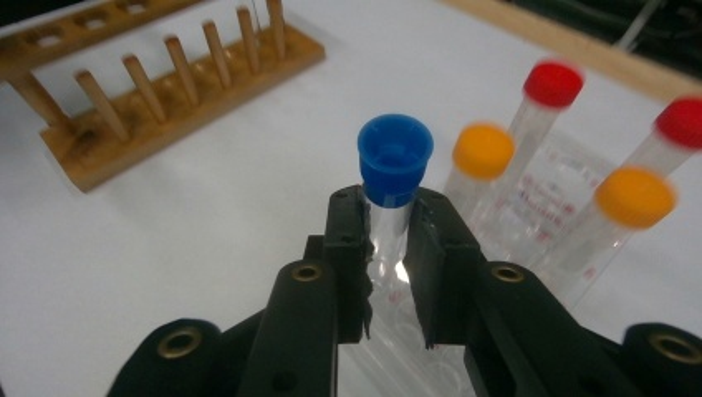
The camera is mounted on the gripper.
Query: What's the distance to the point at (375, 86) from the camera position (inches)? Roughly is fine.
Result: 13
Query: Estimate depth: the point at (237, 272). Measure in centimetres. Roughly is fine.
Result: 23
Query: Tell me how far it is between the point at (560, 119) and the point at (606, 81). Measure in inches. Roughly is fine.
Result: 3
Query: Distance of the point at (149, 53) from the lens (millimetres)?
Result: 359
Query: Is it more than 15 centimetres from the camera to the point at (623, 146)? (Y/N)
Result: Y
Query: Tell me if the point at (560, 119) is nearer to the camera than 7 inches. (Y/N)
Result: N
